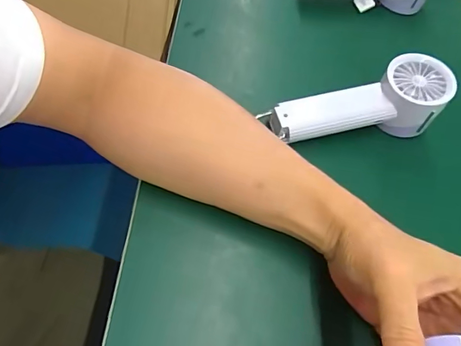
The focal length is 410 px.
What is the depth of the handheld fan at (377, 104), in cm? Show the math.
Endpoints: (286, 142), (454, 75)
Physical size ≈ 18.3 cm
Apparent size = √((454 - 286)² + (142 - 75)²) = 181 px
Depth = focal length × physical size / apparent size = 410 × 18.3 / 181 = 41.5 cm
